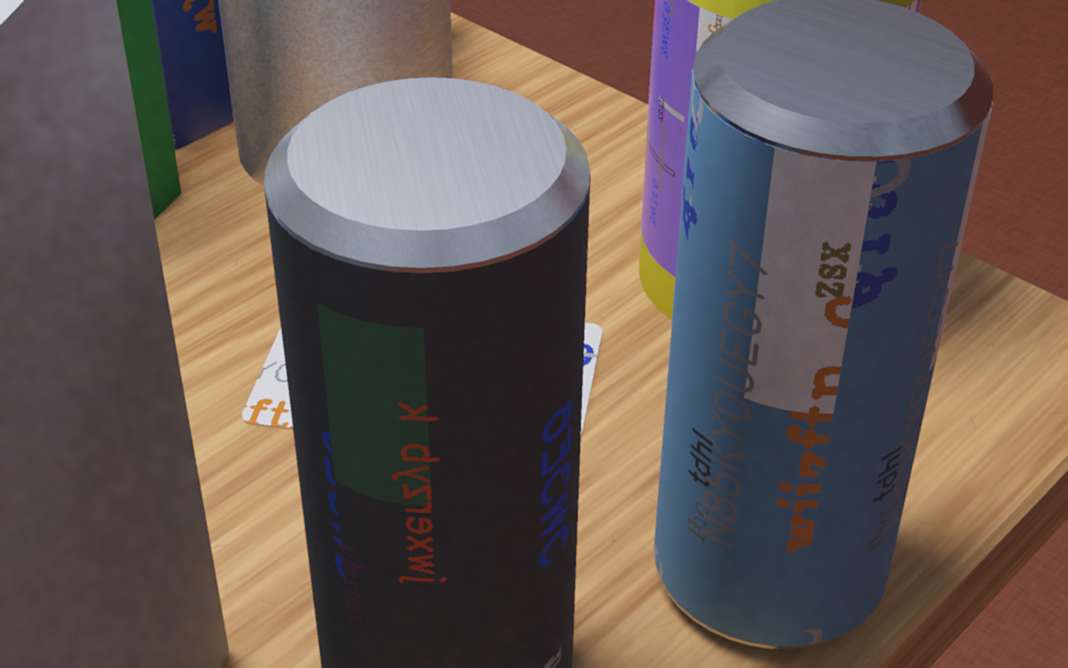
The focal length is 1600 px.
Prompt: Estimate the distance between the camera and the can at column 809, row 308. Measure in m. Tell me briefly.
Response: About 0.286 m.

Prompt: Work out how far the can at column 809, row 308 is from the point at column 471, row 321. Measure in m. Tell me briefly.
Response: ~0.070 m

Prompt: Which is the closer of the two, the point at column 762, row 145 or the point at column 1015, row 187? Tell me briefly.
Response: Looks like the point at column 762, row 145.

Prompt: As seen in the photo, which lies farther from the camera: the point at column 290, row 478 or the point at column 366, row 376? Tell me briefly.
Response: The point at column 290, row 478 is further.

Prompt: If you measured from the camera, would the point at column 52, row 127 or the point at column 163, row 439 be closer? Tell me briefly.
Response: The point at column 52, row 127 is nearer.

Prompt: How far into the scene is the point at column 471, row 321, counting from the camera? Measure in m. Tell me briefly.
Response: That's 0.249 m.

